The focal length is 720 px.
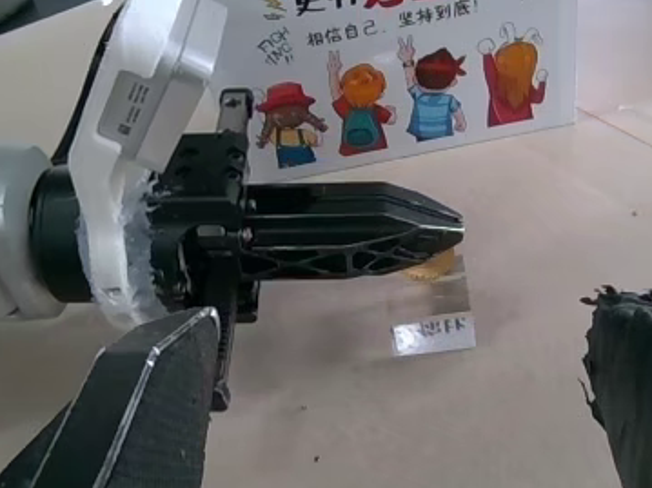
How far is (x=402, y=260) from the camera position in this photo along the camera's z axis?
0.230 metres

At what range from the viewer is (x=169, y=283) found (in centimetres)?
20.5

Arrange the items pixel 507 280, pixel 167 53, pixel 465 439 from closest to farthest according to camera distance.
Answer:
pixel 167 53 < pixel 465 439 < pixel 507 280

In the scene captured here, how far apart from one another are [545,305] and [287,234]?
0.096 m

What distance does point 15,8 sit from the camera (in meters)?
0.964

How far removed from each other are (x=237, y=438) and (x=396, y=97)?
162 mm

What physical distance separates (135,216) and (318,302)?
9.9 centimetres

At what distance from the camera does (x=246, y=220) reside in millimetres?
215

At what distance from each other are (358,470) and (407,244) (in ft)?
0.236

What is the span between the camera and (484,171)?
0.314 m

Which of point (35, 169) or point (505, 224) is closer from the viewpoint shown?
point (35, 169)

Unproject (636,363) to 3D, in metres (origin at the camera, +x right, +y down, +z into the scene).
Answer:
(0.038, 0.015, 0.087)

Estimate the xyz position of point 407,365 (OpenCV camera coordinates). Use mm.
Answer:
(28, 41, 243)

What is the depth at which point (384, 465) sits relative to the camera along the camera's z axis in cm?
21.6

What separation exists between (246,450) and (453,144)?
0.172 m

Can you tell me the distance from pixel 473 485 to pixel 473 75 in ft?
0.587

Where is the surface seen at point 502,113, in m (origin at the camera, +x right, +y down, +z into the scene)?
(0.079, -0.059, 0.321)

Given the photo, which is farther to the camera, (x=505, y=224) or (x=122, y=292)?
(x=505, y=224)

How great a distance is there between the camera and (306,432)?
0.233 metres

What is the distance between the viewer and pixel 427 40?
0.300m

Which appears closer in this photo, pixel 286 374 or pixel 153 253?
pixel 153 253

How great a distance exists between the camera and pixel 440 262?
24.6 centimetres

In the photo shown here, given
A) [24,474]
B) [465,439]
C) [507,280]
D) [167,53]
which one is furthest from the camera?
[507,280]
